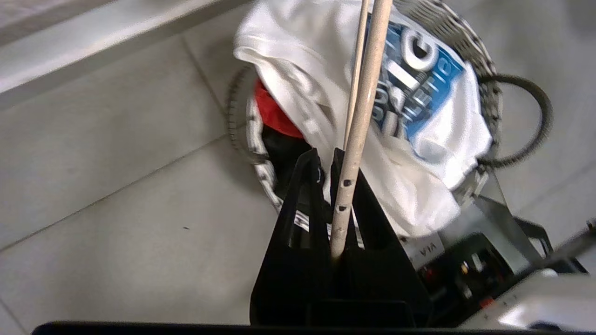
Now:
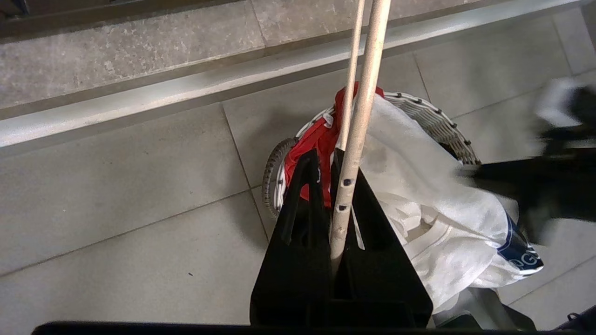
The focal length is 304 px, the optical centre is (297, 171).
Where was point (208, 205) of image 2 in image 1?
[190, 154]
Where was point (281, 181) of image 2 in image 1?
[253, 117]
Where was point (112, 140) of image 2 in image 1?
[66, 97]
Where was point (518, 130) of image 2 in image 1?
[532, 22]
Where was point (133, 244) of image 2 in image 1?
[119, 206]
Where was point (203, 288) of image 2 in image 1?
[202, 239]
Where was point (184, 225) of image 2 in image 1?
[169, 179]
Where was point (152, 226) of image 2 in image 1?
[135, 185]
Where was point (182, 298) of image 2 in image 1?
[182, 251]
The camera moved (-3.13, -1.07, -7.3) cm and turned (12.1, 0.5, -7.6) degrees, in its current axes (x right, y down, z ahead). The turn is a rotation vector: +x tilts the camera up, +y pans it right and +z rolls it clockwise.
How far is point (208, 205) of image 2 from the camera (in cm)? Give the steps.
In image 1: (190, 154)
Lens distortion: small
With the camera's turn undone = (190, 154) rotated by (-12.1, -0.5, 7.6) degrees = (185, 204)
Parallax in x = 185 − 208 = -23 px
Pixels from centre = 185 − 297 = -112 px
Depth = (focal length × move right − pixels from centre × move ahead) / parallax = (304 × (-3.13) − (-112) × (-7.3)) / (-23) = (-951.52 − 817.6) / (-23) = -1769.12 / (-23) = 76.9 cm
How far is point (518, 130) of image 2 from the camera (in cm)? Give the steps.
In image 1: (532, 22)
Lens distortion: small
With the camera's turn undone = (532, 22) rotated by (-12.1, -0.5, 7.6) degrees = (525, 125)
Parallax in x = 525 − 518 = 7 px, too small to triangulate
Depth by eye ≈ 101.6 cm
